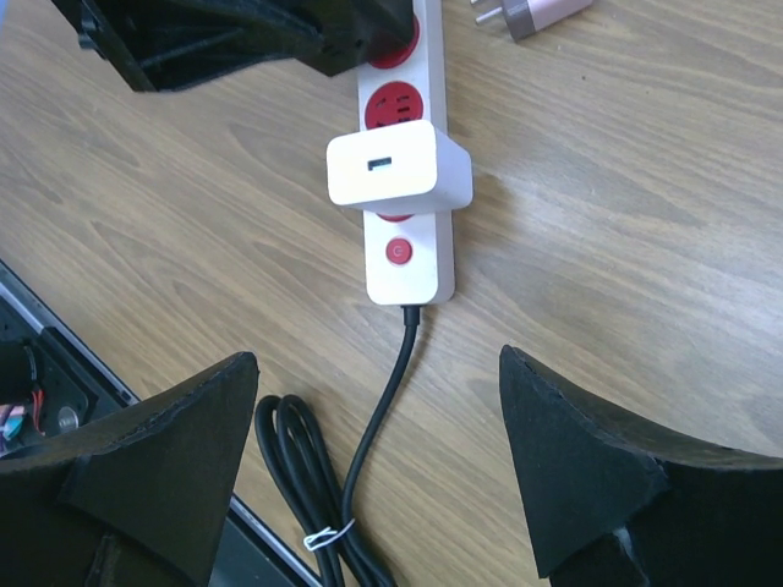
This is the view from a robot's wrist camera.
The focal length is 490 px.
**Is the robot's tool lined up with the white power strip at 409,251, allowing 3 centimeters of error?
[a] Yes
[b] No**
[b] No

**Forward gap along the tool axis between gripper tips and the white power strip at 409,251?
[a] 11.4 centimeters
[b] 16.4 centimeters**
[a] 11.4 centimeters

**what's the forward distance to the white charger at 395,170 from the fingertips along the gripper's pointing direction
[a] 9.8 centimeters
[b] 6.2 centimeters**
[a] 9.8 centimeters

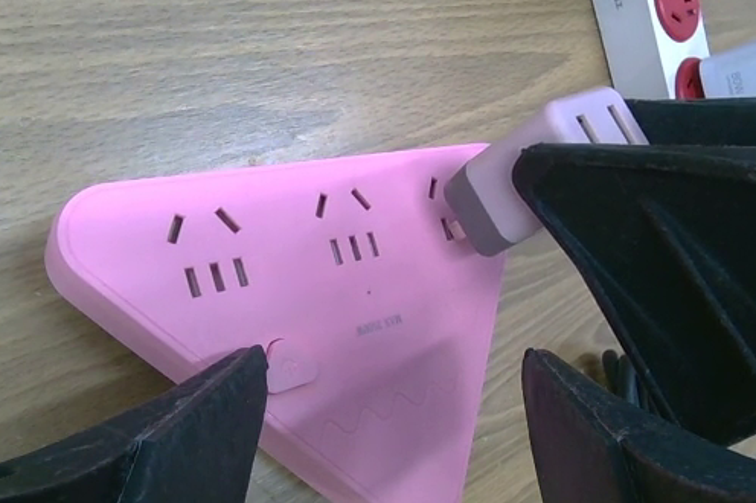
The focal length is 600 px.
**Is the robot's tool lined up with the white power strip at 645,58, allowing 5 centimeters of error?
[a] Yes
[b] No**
[b] No

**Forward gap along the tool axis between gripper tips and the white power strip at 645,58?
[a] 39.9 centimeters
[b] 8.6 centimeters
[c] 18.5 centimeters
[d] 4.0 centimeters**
[c] 18.5 centimeters

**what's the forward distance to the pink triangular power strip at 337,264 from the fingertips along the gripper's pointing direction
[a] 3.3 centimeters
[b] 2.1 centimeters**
[a] 3.3 centimeters

